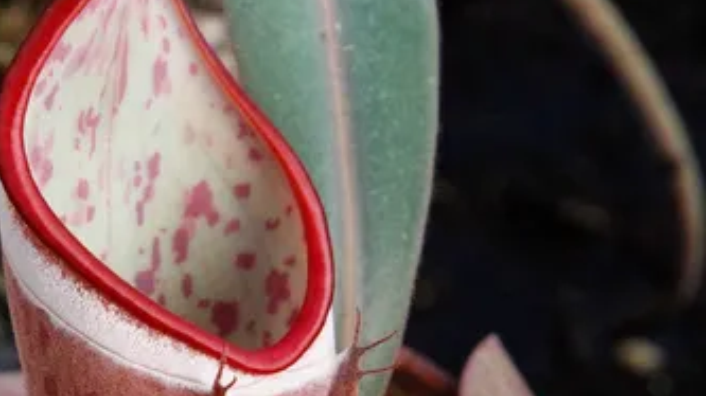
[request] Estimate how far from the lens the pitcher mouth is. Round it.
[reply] about 0.21m
